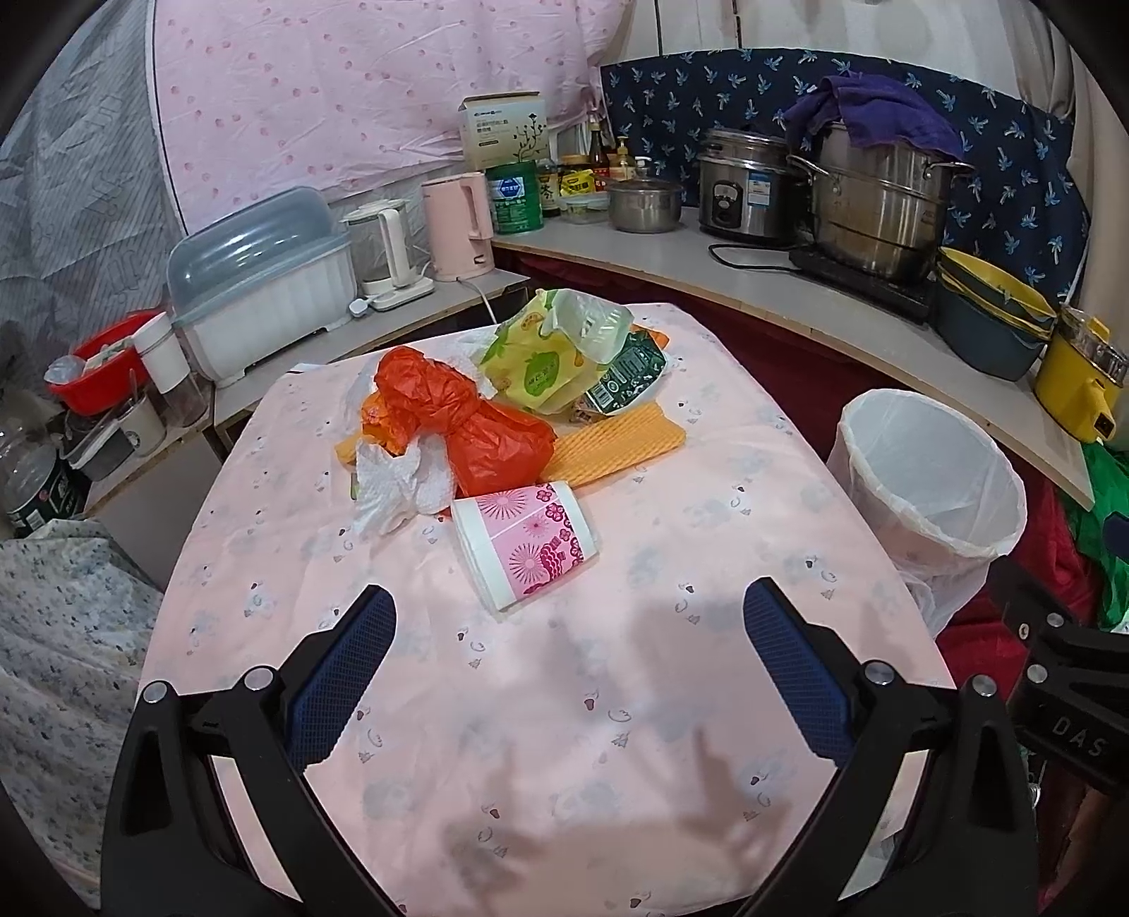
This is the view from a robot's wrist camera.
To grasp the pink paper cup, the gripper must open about 3.3in.
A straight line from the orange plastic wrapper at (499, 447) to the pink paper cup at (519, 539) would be 2.9in long.
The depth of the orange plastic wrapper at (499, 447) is 12.4in.
